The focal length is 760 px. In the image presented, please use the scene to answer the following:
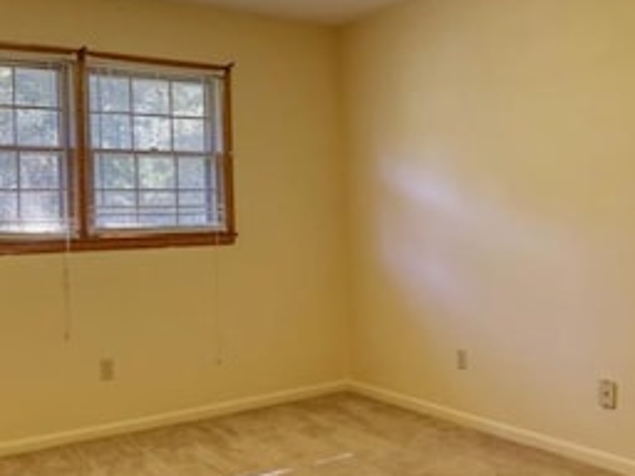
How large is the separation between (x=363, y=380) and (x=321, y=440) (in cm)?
112

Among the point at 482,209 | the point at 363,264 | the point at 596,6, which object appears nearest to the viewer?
the point at 596,6

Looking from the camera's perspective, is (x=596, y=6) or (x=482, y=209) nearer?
(x=596, y=6)

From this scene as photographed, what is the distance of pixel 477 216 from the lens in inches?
168

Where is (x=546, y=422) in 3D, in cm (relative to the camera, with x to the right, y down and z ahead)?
(118, 95, 392)

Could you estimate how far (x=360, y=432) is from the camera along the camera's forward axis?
4.30 m

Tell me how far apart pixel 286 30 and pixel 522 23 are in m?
1.71

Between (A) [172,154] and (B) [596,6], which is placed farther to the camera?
(A) [172,154]

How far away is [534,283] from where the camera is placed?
3.95m

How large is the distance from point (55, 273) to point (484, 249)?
2.37 metres

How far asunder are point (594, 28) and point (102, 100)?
267 centimetres

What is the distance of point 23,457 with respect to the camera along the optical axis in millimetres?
3995

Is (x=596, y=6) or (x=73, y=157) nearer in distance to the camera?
(x=596, y=6)

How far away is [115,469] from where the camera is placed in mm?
3770

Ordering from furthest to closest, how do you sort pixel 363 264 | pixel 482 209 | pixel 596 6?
pixel 363 264
pixel 482 209
pixel 596 6

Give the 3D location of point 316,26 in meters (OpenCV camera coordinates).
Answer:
(-0.01, -1.45, 5.17)

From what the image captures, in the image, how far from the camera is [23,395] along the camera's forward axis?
4.09 meters

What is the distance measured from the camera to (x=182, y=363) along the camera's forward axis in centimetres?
463

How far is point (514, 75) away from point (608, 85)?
58 centimetres

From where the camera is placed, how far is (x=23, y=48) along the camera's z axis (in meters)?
4.06

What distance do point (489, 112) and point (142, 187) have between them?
6.75 ft

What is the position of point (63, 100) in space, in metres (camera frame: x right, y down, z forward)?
(-1.42, -0.77, 4.24)

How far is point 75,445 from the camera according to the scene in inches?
165
